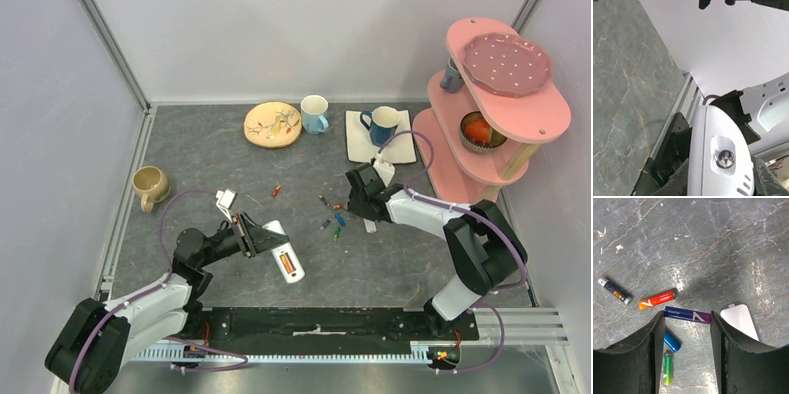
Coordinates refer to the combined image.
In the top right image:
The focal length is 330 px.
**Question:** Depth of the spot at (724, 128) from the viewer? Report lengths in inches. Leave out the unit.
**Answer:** 3.9

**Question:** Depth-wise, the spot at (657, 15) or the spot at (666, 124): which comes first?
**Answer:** spot at (666, 124)

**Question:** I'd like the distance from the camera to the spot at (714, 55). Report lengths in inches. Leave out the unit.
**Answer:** 32.0

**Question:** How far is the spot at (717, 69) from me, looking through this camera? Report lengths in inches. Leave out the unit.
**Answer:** 32.7

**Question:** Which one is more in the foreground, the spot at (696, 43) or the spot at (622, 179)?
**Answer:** spot at (622, 179)

